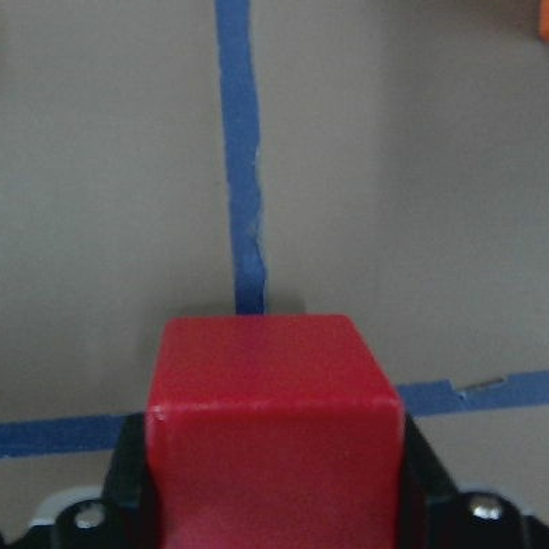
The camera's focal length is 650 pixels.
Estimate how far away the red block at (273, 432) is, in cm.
12.8
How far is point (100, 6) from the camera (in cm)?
17.0
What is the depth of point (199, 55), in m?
0.17
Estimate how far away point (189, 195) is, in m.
0.17
